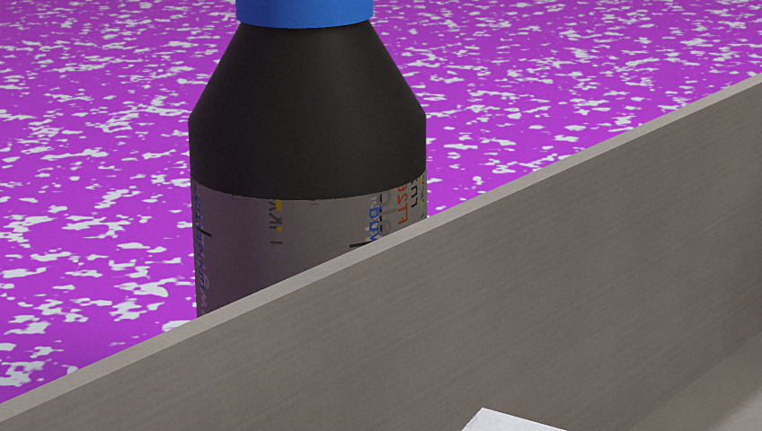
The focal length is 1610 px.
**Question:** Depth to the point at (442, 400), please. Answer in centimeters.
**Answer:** The point at (442, 400) is at a depth of 31.0 centimeters.

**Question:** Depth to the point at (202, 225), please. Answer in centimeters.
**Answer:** The point at (202, 225) is at a depth of 35.0 centimeters.

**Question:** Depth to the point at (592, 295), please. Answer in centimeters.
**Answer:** The point at (592, 295) is at a depth of 35.5 centimeters.

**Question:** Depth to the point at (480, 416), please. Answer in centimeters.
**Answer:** The point at (480, 416) is at a depth of 26.9 centimeters.

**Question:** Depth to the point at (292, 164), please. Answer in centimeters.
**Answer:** The point at (292, 164) is at a depth of 33.3 centimeters.

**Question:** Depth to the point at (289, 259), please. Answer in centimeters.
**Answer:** The point at (289, 259) is at a depth of 33.9 centimeters.

